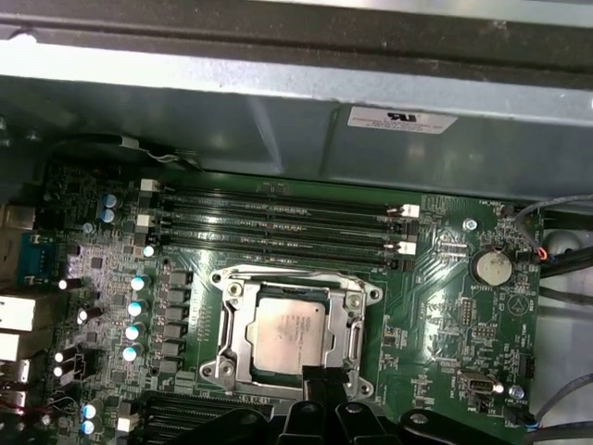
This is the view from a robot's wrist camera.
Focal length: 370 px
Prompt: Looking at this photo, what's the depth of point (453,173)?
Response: Approx. 170 millimeters

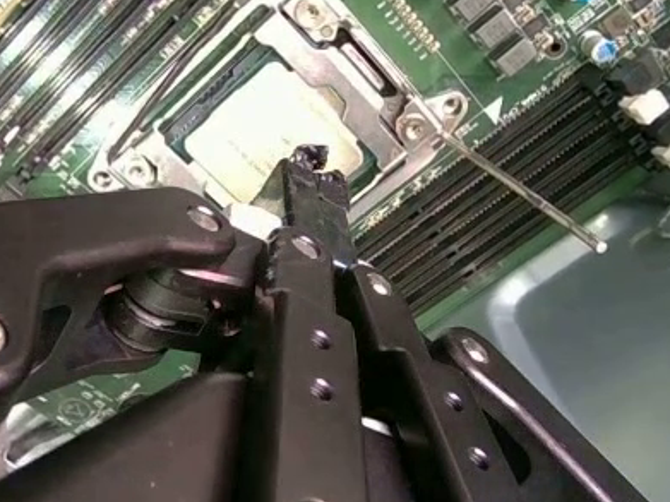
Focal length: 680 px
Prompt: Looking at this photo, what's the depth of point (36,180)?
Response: Approx. 205 millimeters

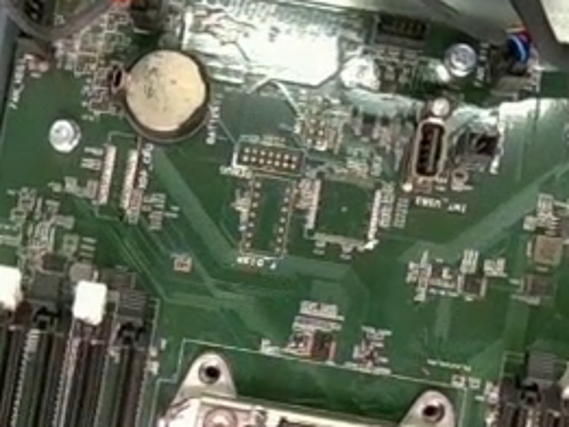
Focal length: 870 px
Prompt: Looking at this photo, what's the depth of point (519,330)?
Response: Approx. 214 millimeters

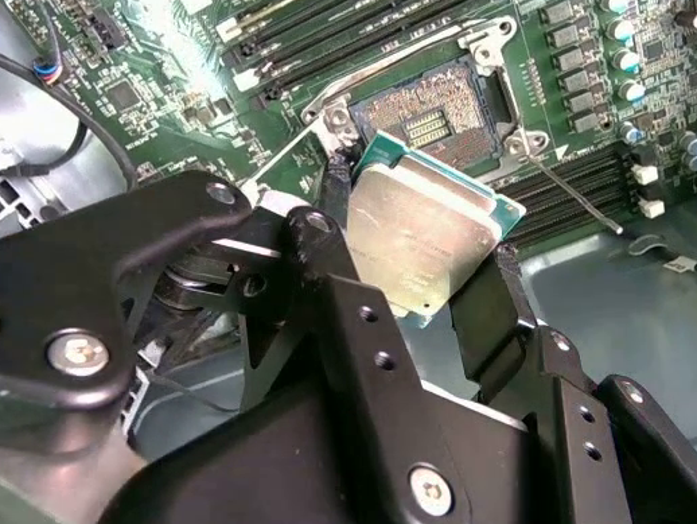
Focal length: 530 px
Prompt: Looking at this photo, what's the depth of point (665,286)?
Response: Approx. 237 millimeters

